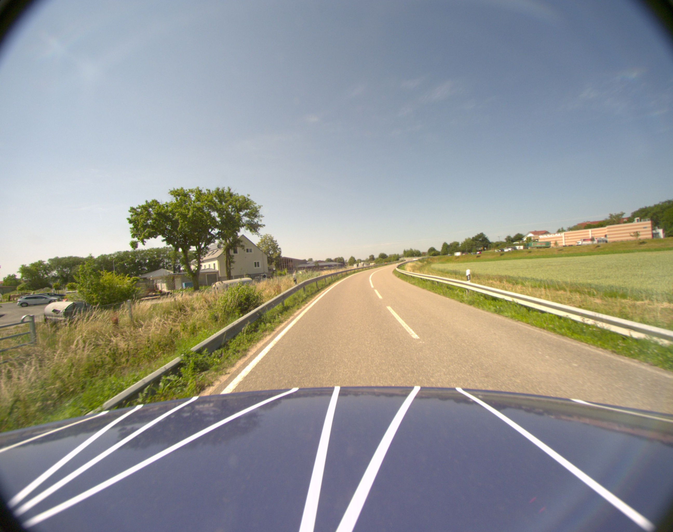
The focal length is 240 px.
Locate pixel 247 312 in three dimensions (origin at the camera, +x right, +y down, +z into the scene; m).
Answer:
(-3.68, 1.78, 9.65)

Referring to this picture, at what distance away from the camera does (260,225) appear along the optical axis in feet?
141

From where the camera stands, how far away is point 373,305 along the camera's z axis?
978 centimetres

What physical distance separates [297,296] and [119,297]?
17.3 meters

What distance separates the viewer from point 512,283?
1843cm

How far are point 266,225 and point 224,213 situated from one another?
34.0ft

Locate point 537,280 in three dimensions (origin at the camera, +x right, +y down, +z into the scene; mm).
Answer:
(14025, 814, 16575)

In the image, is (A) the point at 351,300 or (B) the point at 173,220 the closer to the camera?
(A) the point at 351,300

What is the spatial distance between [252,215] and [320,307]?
4020 centimetres

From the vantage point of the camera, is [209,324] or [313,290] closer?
[209,324]

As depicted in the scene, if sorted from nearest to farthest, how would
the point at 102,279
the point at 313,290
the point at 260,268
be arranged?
the point at 313,290, the point at 102,279, the point at 260,268

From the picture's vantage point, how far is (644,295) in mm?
10232

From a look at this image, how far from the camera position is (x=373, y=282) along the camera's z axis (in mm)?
21409

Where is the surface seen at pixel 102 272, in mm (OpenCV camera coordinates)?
(-19270, 354, 19373)

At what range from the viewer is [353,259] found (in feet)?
225

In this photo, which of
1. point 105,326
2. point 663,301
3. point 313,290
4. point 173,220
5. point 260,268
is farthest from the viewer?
point 260,268

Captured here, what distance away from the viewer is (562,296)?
13199 mm

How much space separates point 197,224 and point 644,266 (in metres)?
46.6

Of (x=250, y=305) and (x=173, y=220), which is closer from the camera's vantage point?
(x=250, y=305)

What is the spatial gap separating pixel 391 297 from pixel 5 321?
31259 mm

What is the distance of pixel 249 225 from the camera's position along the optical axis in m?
39.8

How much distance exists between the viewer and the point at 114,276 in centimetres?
2031

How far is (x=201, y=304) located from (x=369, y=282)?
13.7 m
